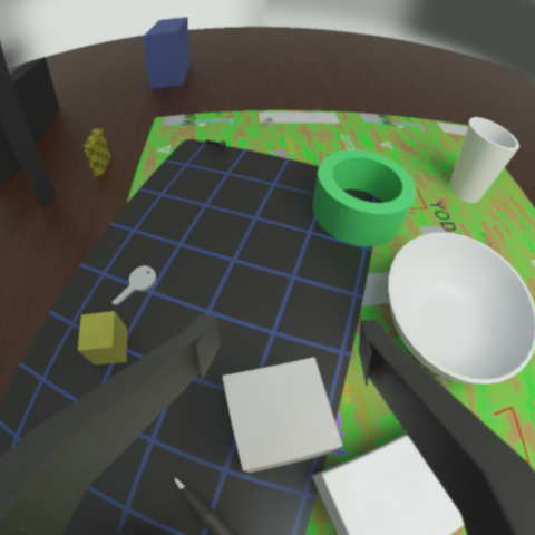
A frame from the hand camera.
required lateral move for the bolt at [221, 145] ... left
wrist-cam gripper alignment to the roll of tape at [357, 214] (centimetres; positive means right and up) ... [4.8, 1.9]
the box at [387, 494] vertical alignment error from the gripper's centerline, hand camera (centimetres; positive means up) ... -11.8
